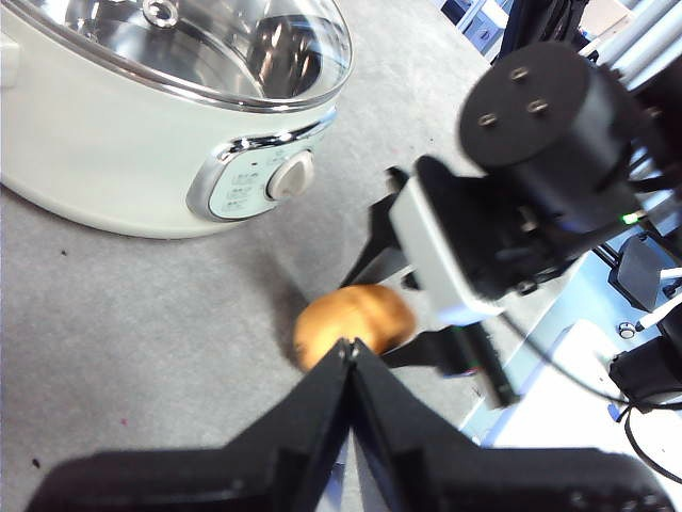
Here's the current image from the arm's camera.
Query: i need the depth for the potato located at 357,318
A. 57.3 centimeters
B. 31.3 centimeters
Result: B. 31.3 centimeters
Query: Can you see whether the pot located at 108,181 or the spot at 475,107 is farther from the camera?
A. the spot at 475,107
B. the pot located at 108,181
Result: B. the pot located at 108,181
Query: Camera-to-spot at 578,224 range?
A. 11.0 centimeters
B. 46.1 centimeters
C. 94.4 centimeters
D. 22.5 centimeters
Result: D. 22.5 centimeters
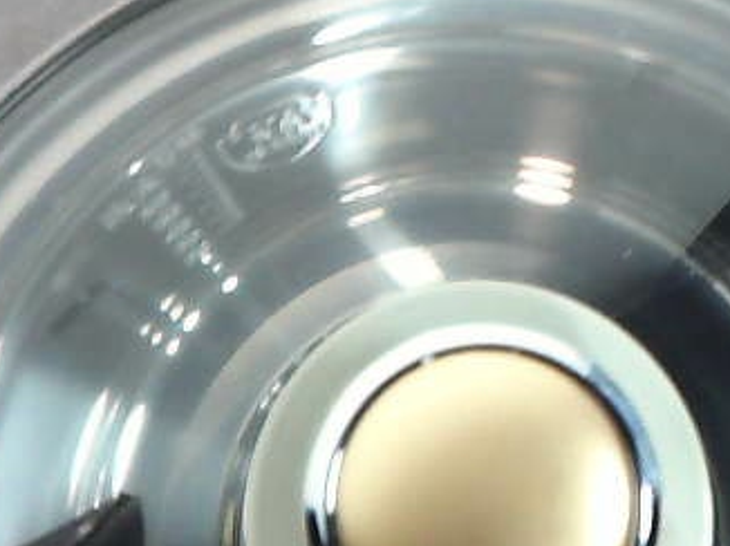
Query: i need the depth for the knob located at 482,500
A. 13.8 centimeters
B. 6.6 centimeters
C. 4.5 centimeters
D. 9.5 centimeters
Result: A. 13.8 centimeters
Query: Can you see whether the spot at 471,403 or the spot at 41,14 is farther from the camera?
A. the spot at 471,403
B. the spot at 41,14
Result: B. the spot at 41,14
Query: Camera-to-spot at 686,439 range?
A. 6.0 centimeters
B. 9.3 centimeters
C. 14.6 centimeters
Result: C. 14.6 centimeters
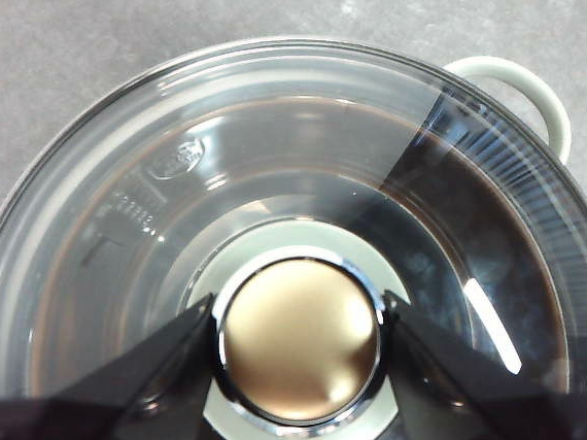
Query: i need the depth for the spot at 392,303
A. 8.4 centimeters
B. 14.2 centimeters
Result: B. 14.2 centimeters
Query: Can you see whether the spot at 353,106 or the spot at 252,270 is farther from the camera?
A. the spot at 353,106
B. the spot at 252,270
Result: A. the spot at 353,106
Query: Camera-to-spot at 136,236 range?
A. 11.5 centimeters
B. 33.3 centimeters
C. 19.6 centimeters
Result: C. 19.6 centimeters
